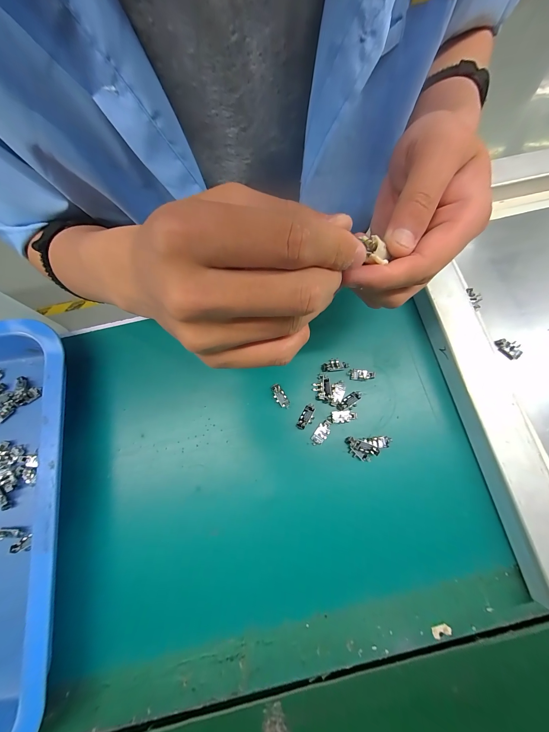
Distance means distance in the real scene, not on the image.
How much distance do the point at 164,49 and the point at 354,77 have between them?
118mm

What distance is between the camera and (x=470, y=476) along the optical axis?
0.23 m

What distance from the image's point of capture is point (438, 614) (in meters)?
0.21

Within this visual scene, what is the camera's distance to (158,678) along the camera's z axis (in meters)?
0.20

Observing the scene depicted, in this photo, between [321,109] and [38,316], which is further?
[38,316]

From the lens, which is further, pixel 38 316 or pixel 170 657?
pixel 38 316

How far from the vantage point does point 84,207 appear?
226 mm

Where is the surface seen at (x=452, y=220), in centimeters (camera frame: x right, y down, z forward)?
(9.6, -7.8, 13.5)

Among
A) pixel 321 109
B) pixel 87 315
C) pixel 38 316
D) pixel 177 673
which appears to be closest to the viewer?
pixel 321 109

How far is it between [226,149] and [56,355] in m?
0.23

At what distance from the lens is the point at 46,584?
19.1 cm

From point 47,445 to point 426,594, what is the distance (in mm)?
345

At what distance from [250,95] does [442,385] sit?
0.960ft

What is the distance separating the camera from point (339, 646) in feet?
0.68

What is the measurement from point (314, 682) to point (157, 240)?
329 mm

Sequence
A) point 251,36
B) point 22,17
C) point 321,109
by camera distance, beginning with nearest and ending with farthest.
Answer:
point 22,17
point 251,36
point 321,109

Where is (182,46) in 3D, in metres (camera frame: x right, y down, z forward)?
(-0.056, -0.195, 0.153)

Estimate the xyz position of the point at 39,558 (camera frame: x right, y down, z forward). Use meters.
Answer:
(-0.181, 0.149, 0.193)

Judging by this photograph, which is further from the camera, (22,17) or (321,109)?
(321,109)

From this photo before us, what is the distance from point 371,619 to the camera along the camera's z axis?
0.690 feet

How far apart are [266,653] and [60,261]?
0.38 meters

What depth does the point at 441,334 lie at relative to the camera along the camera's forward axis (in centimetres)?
24.4

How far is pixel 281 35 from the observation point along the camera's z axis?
6.25 inches
